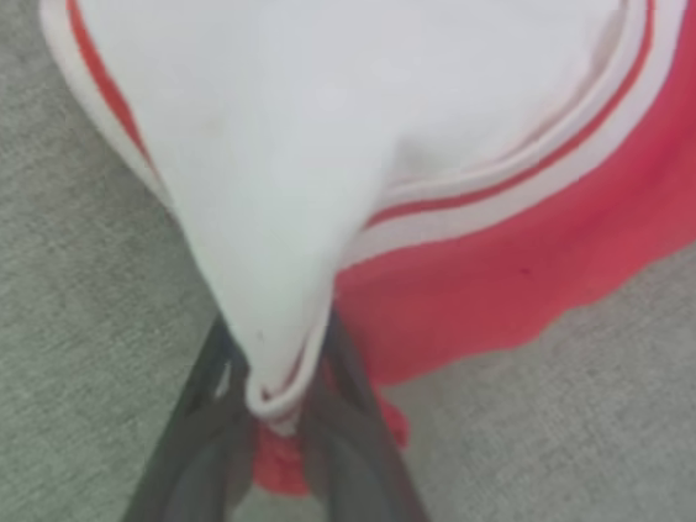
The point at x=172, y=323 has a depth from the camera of 4.3 in.
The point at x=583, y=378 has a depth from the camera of 5.1 in.
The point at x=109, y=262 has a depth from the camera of 4.2 in.
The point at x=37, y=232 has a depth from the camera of 4.1 in.
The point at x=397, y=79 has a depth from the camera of 4.3 in.
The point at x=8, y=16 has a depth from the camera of 4.1 in.
